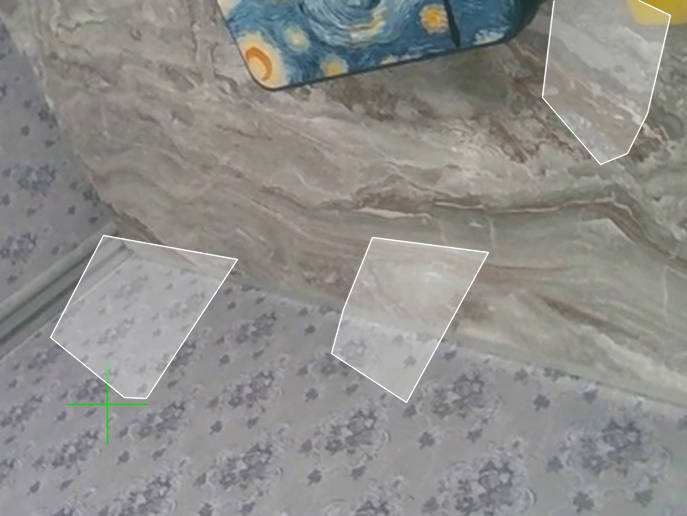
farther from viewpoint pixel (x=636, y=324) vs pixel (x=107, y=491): pixel (x=107, y=491)
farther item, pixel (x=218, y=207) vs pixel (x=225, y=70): pixel (x=218, y=207)
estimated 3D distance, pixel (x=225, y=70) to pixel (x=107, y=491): 35.6 cm
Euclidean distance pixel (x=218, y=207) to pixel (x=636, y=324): 39.1 cm
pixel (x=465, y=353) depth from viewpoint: 56.7 cm
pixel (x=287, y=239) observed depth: 62.4 cm
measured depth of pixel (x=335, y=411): 56.2 cm
